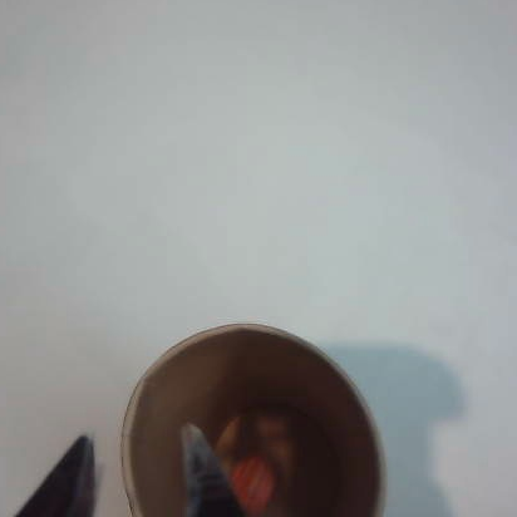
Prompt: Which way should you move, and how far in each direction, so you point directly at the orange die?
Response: right: 3.1 cm / down: 13.6 cm

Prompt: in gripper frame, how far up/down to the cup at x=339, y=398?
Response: down: 5.8 cm

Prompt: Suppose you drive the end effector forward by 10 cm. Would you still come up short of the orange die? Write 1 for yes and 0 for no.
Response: 0

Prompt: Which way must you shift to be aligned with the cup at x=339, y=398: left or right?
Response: right

